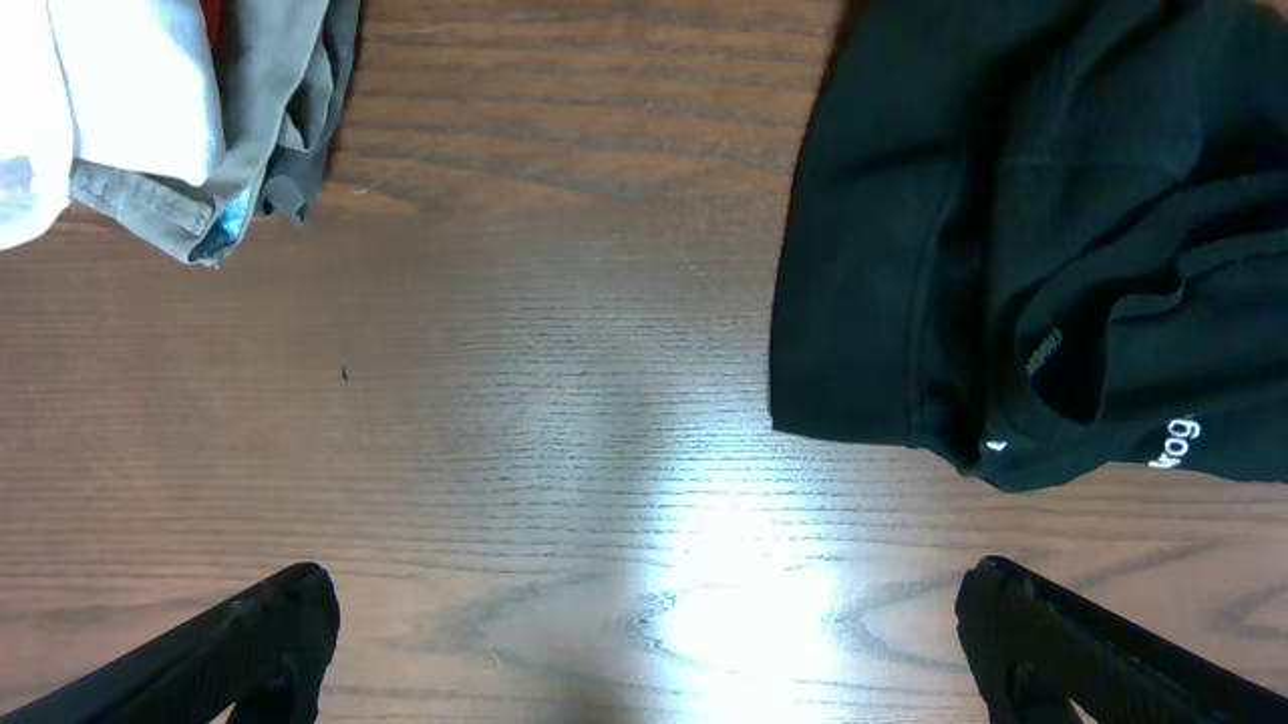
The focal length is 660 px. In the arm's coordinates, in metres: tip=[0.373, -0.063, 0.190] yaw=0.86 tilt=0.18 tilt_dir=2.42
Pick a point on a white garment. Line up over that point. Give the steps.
White garment: pixel (109, 89)
Going straight down, the gripper lands at: (646, 315)
Error right in the image ≈ -0.148 m
Error up in the image ≈ 0.081 m
Image right, in the arm's axes = (cos(yaw), sin(yaw)) = (cos(0.86), sin(0.86)) = (0.652, 0.758)
Image up, in the arm's axes = (-sin(yaw), cos(yaw)) = (-0.758, 0.652)
Move = error right · image right + error up · image up = -0.148 · (0.652, 0.758) + 0.081 · (-0.758, 0.652) = (-0.158, -0.059) m
Goal = tip + move = (0.373, -0.063) + (-0.158, -0.059) = (0.215, -0.122) m
Distance to move = √((-0.158)² + (-0.059)²) = 0.169 m
Lined up before moving (within 0.02 m)? 0.169 ≥ 0.02, so no
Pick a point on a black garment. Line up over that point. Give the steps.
Black garment: pixel (1031, 308)
Going straight down, the gripper lands at: (646, 315)
Error right in the image ≈ 0.139 m
Error up in the image ≈ 0.014 m
Image right, in the arm's axes = (cos(yaw), sin(yaw)) = (cos(0.86), sin(0.86)) = (0.652, 0.758)
Image up, in the arm's axes = (-sin(yaw), cos(yaw)) = (-0.758, 0.652)
Move = error right · image right + error up · image up = 0.139 · (0.652, 0.758) + 0.014 · (-0.758, 0.652) = (0.080, 0.114) m
Goal = tip + move = (0.373, -0.063) + (0.080, 0.114) = (0.453, 0.051) m
Distance to move = √(0.080² + 0.114²) = 0.139 m
Lined up before moving (within 0.02 m)? 0.139 ≥ 0.02, so no
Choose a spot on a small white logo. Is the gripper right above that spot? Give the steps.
Small white logo: pixel (1182, 429)
Going straight down, the gripper lands at: (646, 315)
Error right in the image ≈ 0.231 m
Error up in the image ≈ -0.043 m
Image right, in the arm's axes = (cos(yaw), sin(yaw)) = (cos(0.86), sin(0.86)) = (0.652, 0.758)
Image up, in the arm's axes = (-sin(yaw), cos(yaw)) = (-0.758, 0.652)
Move = error right · image right + error up · image up = 0.231 · (0.652, 0.758) + (-0.043) · (-0.758, 0.652) = (0.183, 0.147) m
Goal = tip + move = (0.373, -0.063) + (0.183, 0.147) = (0.556, 0.084) m
Distance to move = √(0.183² + 0.147²) = 0.235 m
Lined up (within 0.02 m)? 0.235 ≥ 0.02, so no
